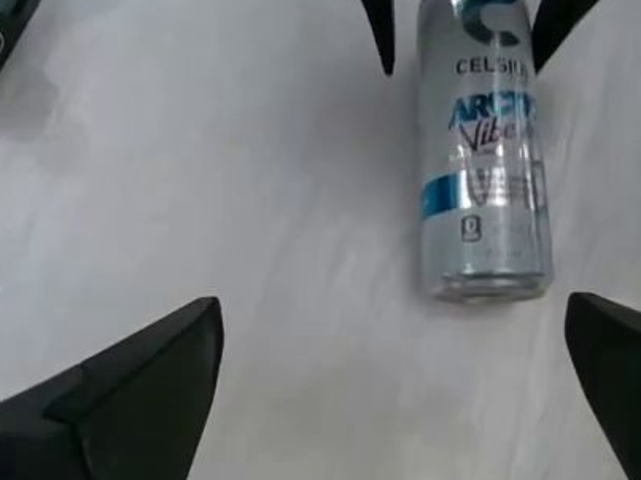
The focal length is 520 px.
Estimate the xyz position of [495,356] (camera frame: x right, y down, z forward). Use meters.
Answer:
(0.087, 0.058, 0.253)

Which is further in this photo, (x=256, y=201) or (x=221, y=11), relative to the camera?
(x=221, y=11)

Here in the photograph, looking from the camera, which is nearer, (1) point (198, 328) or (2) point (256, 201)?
(1) point (198, 328)

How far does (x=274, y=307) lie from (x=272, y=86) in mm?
129

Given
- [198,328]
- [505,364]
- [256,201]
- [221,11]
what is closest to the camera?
[198,328]

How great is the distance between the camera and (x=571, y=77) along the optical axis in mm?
288

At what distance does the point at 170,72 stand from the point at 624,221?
269mm

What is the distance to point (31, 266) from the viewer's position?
28.3 centimetres

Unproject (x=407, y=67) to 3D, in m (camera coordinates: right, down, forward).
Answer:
(0.051, -0.101, 0.298)

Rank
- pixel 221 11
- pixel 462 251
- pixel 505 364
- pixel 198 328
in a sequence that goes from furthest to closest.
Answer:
1. pixel 221 11
2. pixel 505 364
3. pixel 462 251
4. pixel 198 328

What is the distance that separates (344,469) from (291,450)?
0.03 metres

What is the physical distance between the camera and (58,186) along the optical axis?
29.4 centimetres

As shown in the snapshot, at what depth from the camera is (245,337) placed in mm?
264

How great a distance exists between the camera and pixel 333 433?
0.816 ft

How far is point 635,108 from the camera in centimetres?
28.1

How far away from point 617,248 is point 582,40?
126 millimetres

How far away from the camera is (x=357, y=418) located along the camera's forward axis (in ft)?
0.82

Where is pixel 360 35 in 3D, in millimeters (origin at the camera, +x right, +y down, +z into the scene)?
(24, -122, 306)

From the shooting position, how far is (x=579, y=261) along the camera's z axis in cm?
26.2

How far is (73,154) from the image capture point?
299 mm

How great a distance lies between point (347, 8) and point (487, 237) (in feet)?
0.58

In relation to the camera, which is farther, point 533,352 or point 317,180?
point 317,180

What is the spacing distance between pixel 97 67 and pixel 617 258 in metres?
0.31
